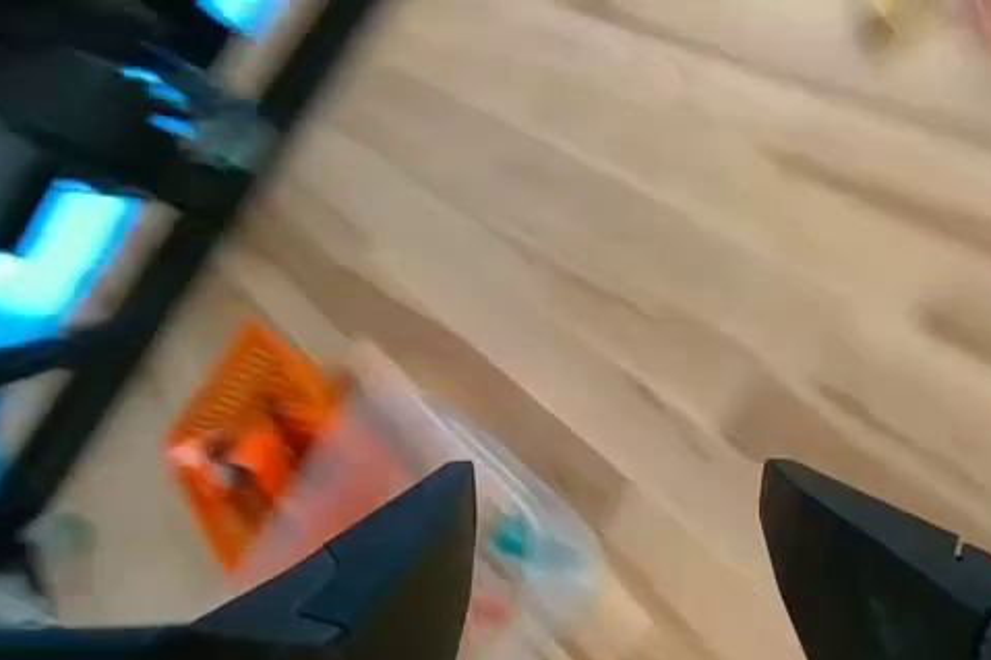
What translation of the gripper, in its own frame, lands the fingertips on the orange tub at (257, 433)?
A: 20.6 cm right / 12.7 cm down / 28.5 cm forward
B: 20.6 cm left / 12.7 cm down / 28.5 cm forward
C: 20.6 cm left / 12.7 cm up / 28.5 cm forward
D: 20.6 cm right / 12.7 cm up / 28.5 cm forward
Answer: B
